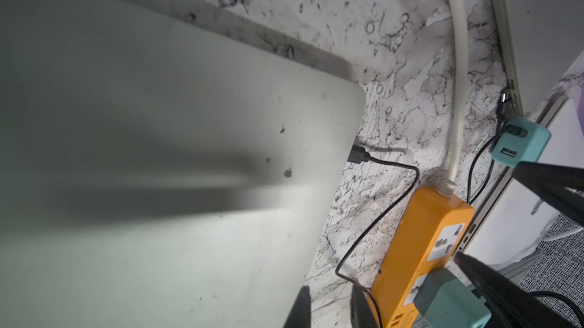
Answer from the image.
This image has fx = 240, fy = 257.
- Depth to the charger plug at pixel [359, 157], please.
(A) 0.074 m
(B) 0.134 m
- (B) 0.134 m
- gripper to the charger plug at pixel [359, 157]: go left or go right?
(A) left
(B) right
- (B) right
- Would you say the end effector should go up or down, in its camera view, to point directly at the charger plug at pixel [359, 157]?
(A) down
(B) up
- (B) up
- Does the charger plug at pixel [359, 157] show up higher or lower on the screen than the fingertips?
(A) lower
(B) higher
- (B) higher
